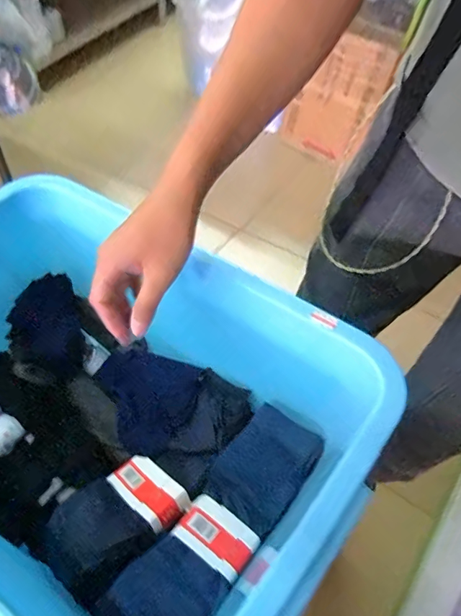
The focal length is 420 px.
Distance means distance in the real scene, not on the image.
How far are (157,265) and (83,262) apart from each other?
10.77 inches

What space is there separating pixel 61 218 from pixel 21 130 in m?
1.562

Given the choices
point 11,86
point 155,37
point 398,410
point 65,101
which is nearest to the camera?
point 398,410

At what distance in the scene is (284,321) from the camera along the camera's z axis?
1.451ft

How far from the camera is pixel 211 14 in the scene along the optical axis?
1789mm

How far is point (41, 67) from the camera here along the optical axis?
6.948ft

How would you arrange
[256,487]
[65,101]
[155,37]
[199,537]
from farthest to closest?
1. [155,37]
2. [65,101]
3. [256,487]
4. [199,537]

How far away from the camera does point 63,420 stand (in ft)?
1.692

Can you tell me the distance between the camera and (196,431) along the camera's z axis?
516 millimetres

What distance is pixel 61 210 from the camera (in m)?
0.568

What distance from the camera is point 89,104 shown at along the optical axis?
2133mm

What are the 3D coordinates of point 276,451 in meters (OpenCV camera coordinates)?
(0.051, 0.165, 0.470)

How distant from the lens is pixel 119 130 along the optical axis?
2.225 m

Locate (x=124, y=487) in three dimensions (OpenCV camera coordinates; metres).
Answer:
(-0.127, 0.216, 0.460)

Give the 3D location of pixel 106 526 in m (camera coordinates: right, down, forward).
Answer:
(-0.147, 0.263, 0.447)

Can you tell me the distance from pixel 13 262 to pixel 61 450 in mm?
250

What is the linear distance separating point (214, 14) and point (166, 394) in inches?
65.38

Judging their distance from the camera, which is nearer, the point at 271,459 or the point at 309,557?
the point at 309,557

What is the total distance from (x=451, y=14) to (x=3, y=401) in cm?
56.9

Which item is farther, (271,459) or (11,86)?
(11,86)

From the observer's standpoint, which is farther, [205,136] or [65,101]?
[65,101]

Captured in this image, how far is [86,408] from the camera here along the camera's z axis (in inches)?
20.90

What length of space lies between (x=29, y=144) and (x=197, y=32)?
2.560ft
